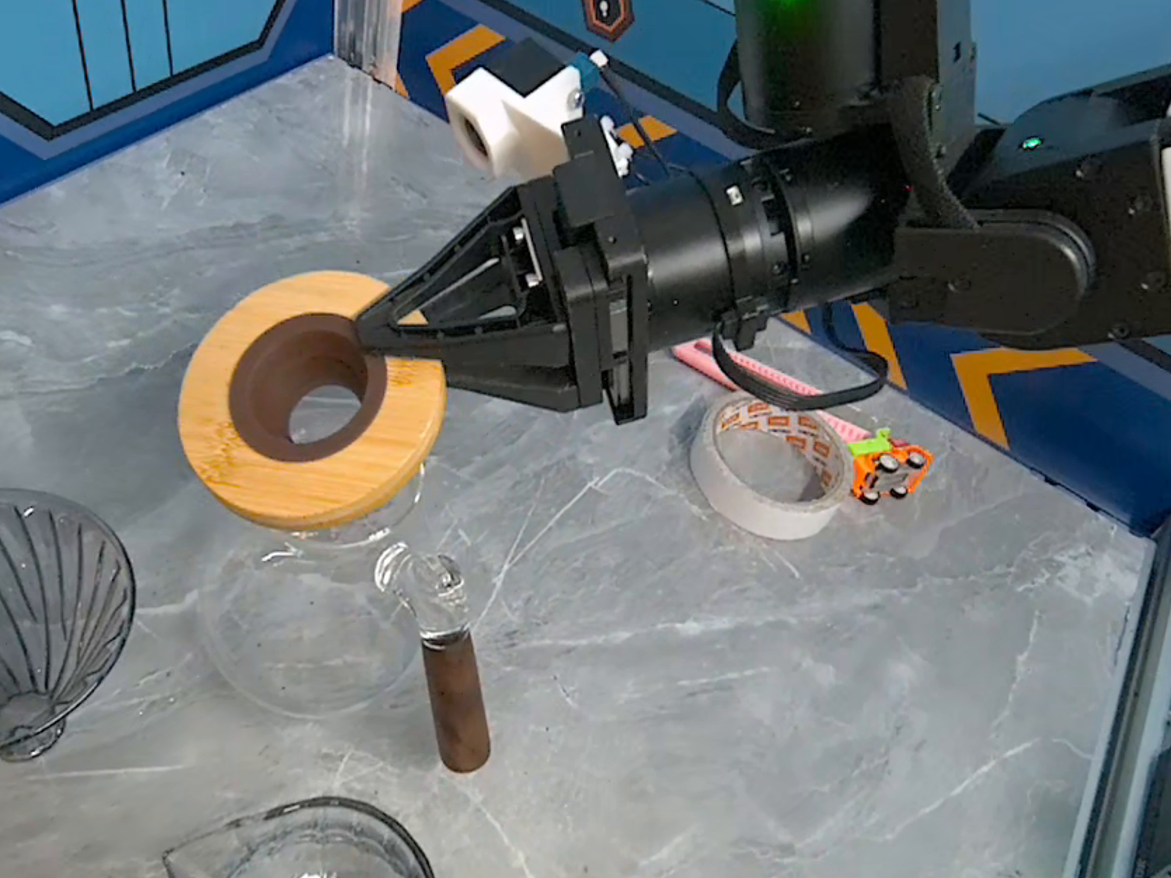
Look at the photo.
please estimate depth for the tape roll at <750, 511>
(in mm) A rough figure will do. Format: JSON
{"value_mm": 545}
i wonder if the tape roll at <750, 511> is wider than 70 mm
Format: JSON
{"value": true}
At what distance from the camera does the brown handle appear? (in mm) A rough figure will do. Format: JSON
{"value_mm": 372}
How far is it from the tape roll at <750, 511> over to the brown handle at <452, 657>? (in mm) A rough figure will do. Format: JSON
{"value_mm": 244}
